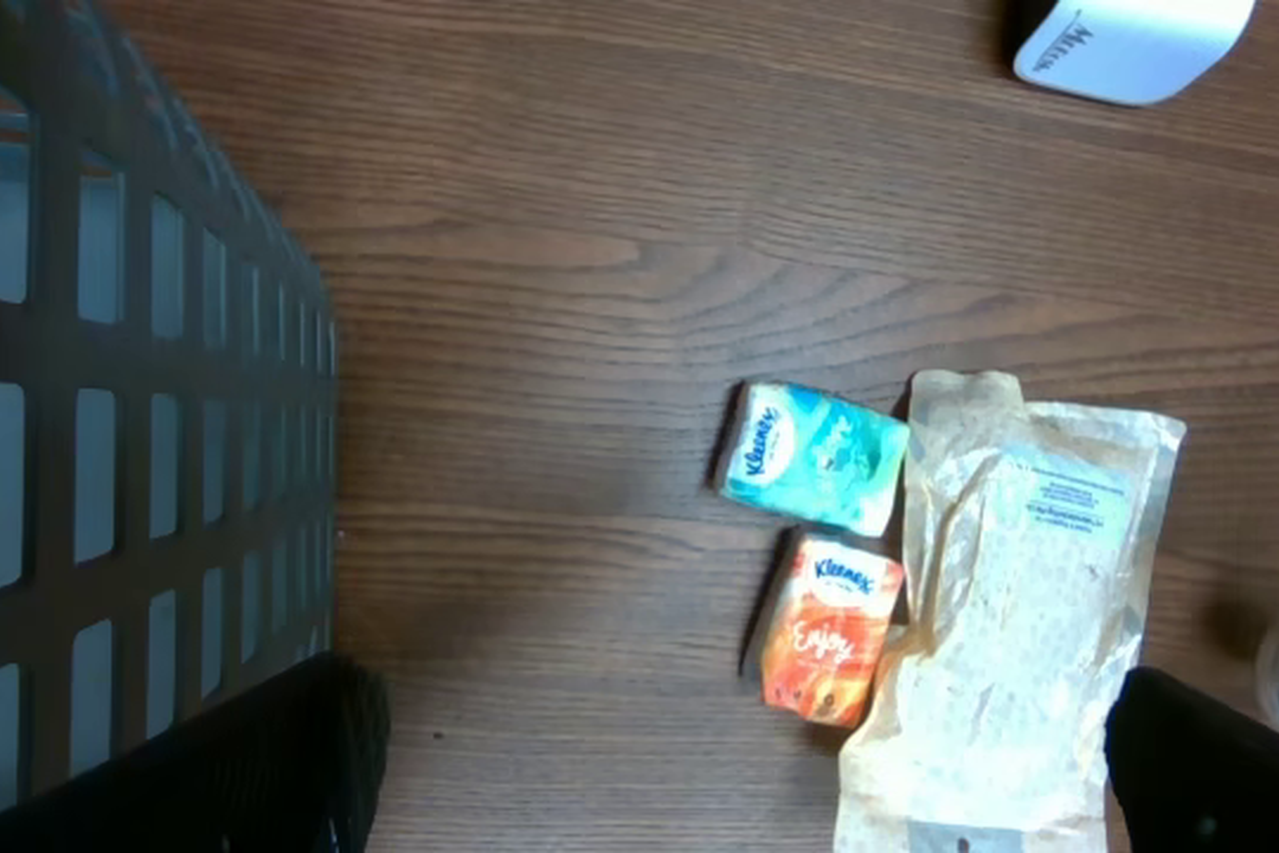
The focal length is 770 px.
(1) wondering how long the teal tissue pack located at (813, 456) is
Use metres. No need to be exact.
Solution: It's 0.08 m long.
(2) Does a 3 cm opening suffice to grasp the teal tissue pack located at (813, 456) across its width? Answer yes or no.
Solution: No
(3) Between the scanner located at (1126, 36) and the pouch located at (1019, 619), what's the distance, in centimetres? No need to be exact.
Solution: I'd say 26 cm.
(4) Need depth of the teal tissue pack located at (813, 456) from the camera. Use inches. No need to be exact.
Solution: Depth: 13 in.
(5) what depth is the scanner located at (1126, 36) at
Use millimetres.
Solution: The depth is 335 mm.
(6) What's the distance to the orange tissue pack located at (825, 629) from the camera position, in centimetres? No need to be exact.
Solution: Approximately 33 cm.
